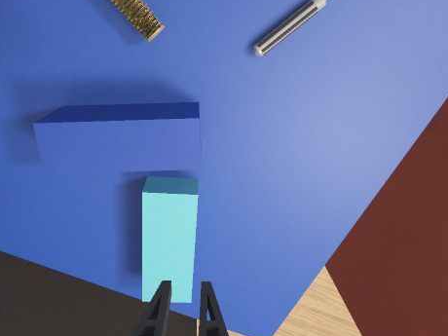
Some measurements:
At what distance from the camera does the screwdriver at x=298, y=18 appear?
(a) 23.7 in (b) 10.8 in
b
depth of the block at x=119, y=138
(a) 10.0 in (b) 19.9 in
a
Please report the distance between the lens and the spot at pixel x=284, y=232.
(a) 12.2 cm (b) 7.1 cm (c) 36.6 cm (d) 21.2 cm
c
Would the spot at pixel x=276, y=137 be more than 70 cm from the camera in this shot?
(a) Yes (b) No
b
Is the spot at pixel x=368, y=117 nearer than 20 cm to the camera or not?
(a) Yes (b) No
b
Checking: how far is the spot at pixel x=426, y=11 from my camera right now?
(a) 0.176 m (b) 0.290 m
b
